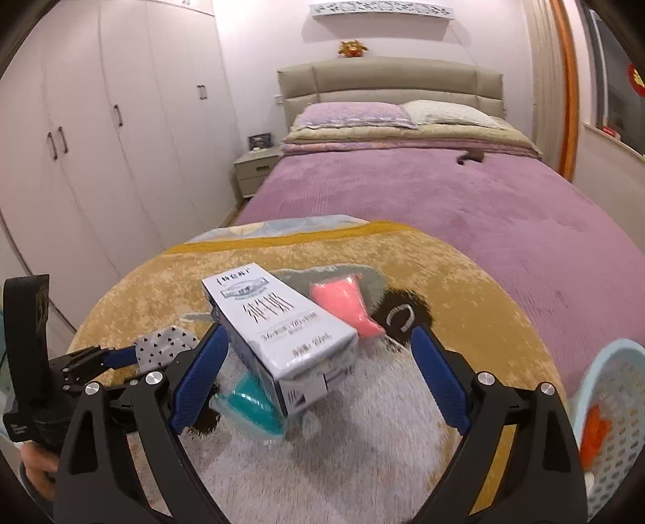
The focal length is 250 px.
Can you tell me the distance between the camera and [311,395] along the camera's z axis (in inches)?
4.93

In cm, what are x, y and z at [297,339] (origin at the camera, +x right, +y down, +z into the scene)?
(-1.3, 4.0, 12.6)

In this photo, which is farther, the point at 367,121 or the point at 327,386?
the point at 367,121

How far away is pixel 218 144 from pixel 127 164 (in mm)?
969

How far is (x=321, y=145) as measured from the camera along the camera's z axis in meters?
1.284

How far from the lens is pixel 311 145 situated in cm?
129.2

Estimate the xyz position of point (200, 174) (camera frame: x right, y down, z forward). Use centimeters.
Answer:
(-84.6, -61.3, 150.9)

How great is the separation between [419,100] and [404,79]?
0.873ft

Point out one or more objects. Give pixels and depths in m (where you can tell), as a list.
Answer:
- white-and-blue carton (278,331): 0.132 m
- blue basket (605,423)

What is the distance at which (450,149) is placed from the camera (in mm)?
1190

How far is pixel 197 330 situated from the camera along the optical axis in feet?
0.708

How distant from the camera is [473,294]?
192 millimetres

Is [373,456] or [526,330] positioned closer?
[373,456]

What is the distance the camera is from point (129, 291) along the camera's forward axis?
269 millimetres

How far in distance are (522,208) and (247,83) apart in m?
2.210

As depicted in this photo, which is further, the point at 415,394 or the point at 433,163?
the point at 433,163

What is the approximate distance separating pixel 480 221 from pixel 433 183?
0.292 meters

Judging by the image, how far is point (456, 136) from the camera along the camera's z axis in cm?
116.7
